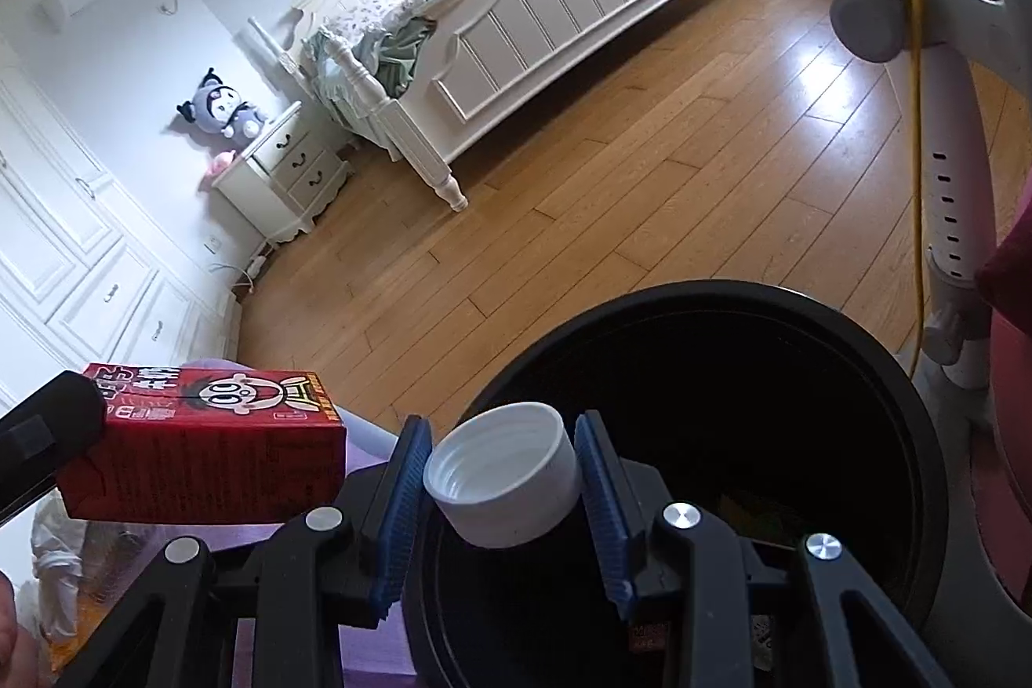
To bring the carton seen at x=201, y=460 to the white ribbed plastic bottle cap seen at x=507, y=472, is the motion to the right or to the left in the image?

right

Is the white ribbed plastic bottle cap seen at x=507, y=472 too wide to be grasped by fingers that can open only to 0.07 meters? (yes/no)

no

